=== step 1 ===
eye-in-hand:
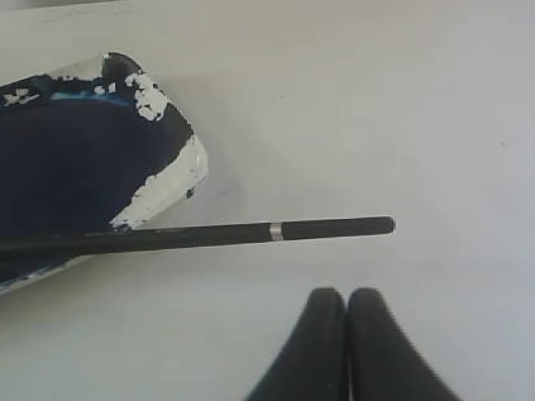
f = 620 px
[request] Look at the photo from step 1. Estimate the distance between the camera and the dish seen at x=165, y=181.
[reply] 40.2cm
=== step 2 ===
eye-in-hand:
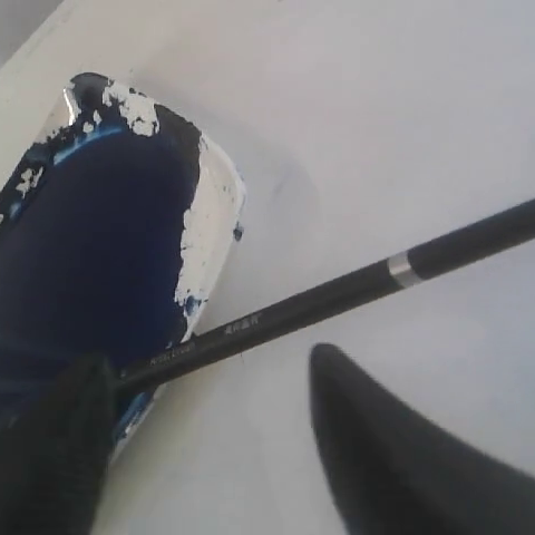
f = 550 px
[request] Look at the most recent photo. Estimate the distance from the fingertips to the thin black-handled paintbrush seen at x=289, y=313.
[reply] 6.0cm
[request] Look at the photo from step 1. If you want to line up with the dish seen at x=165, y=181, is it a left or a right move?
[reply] Left
